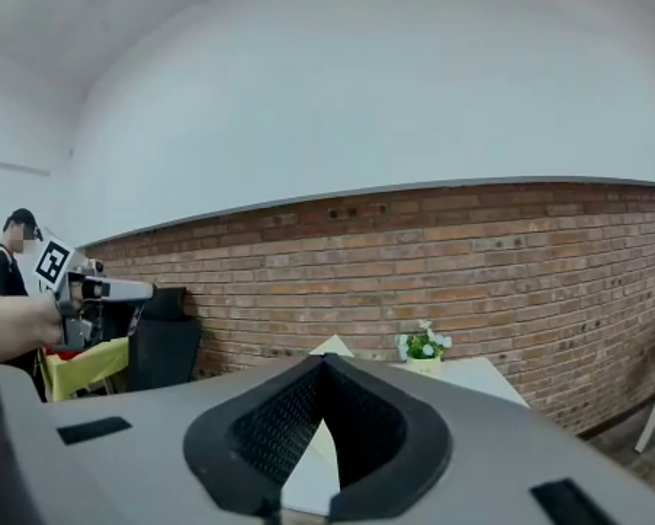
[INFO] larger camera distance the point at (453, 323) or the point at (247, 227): The point at (247, 227)
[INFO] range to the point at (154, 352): 90.5 centimetres
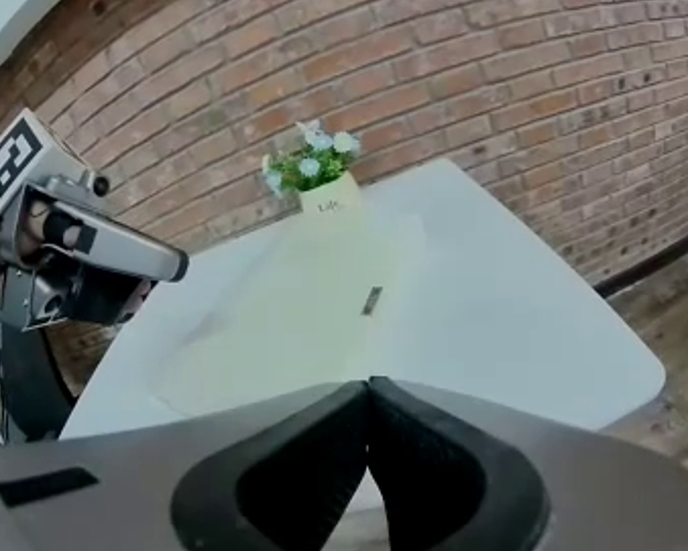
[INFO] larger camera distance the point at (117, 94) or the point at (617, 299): The point at (617, 299)
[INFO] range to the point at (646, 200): 72.4 centimetres
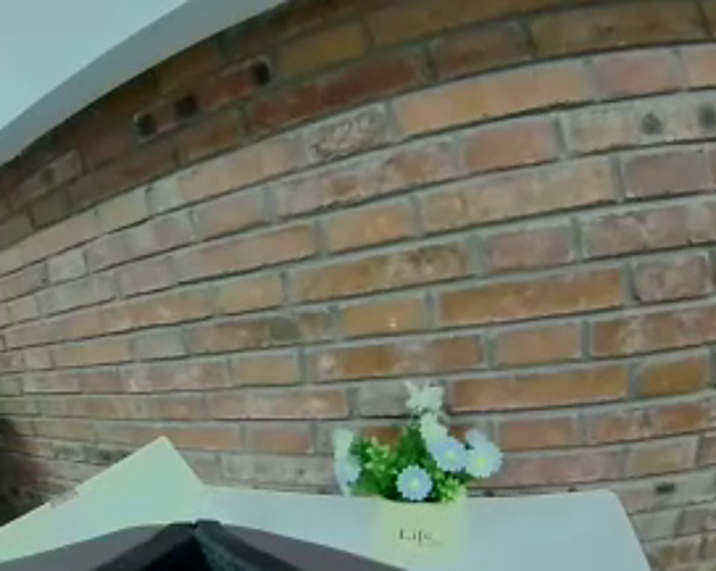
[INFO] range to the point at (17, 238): 61.4 centimetres
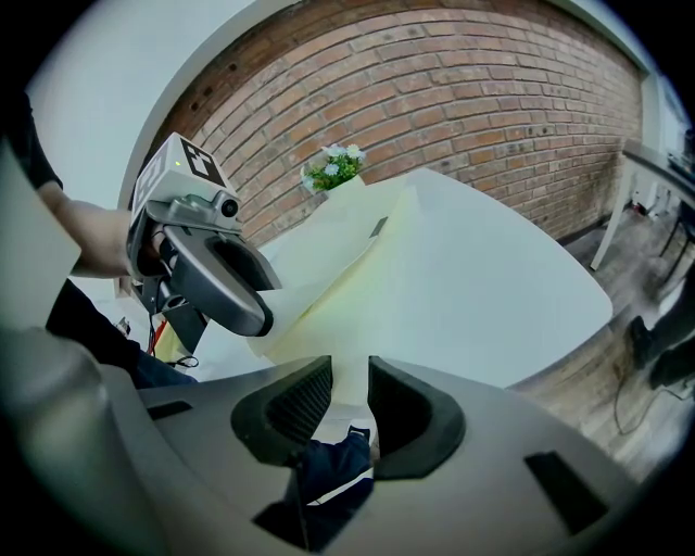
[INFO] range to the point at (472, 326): 13.0 centimetres
